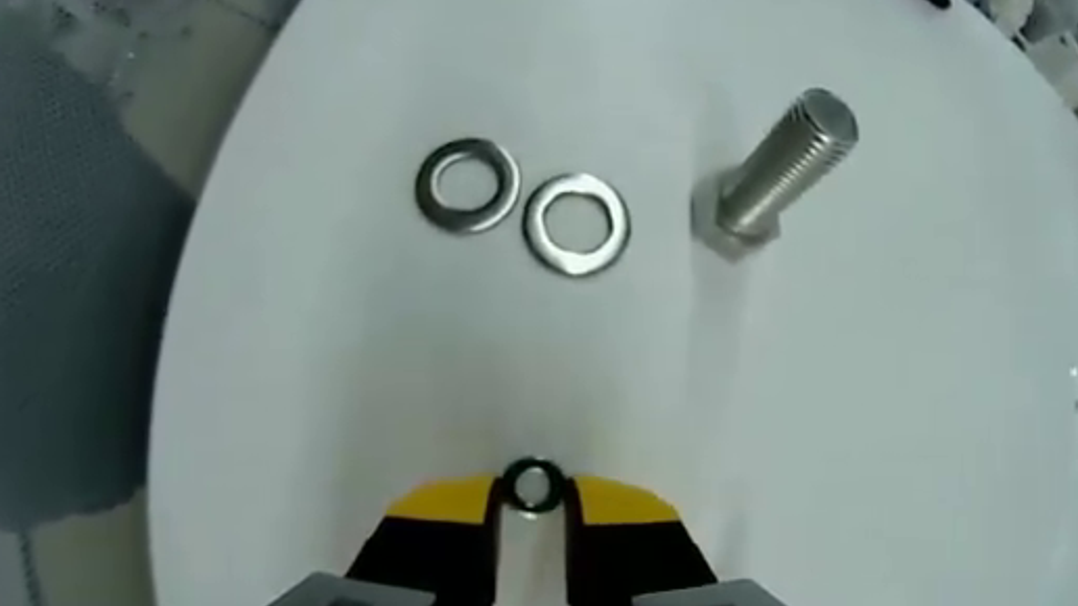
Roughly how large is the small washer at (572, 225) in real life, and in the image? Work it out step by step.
Actual size ~ 3.5 cm
Opposite edges: (530, 247), (622, 201)
Apparent size = sqrt((622 - 530)**2 + (247 - 201)**2) = 103 px
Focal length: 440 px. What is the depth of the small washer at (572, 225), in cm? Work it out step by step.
Distance = focal length * actual size / apparent size = 440 * 3.5 / 103 = 15.0 cm
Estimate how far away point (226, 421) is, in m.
0.125
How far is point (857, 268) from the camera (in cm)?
13.8
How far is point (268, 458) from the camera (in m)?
0.122
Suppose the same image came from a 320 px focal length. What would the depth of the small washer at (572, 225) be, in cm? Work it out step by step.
Distance = focal length * actual size / apparent size = 320 * 3.5 / 103 = 10.9 cm
